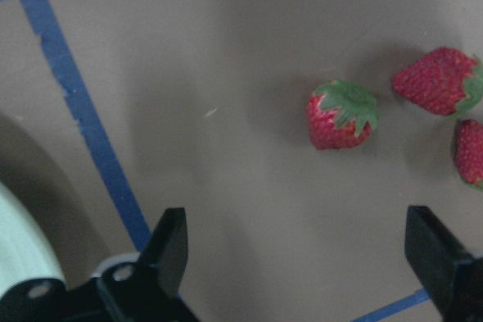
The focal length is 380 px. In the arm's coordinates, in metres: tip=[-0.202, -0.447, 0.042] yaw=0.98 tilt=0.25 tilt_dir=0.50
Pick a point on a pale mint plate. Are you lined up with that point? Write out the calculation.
Pale mint plate: at (28, 256)
Spot straight below the gripper: (276, 177)
Error right in the image ≈ -0.113 m
Error up in the image ≈ -0.015 m
Image right, in the arm's axes = (cos(yaw), sin(yaw)) = (cos(0.98), sin(0.98)) = (0.557, 0.830)
Image up, in the arm's axes = (-sin(yaw), cos(yaw)) = (-0.830, 0.557)
Move = error right * image right + error up * image up = -0.113 * (0.557, 0.830) + (-0.015) * (-0.830, 0.557) = (-0.050, -0.102) m
Target = tip + move = (-0.202, -0.447) + (-0.050, -0.102) = (-0.252, -0.549) m
Length of the move = sqrt((-0.050)^2 + (-0.102)^2) = 0.114 m
Lined up (within 0.02 m)? 0.114 >= 0.02, so no
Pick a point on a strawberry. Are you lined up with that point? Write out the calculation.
Strawberry: at (342, 115)
Spot straight below the gripper: (276, 177)
Error right in the image ≈ 0.023 m
Error up in the image ≈ 0.039 m
Image right, in the arm's axes = (cos(yaw), sin(yaw)) = (cos(0.98), sin(0.98)) = (0.557, 0.830)
Image up, in the arm's axes = (-sin(yaw), cos(yaw)) = (-0.830, 0.557)
Move = error right * image right + error up * image up = 0.023 * (0.557, 0.830) + 0.039 * (-0.830, 0.557) = (-0.020, 0.041) m
Target = tip + move = (-0.202, -0.447) + (-0.020, 0.041) = (-0.222, -0.406) m
Length of the move = sqrt((-0.020)^2 + 0.041^2) = 0.046 m
Lined up (within 0.02 m)? 0.046 >= 0.02, so no
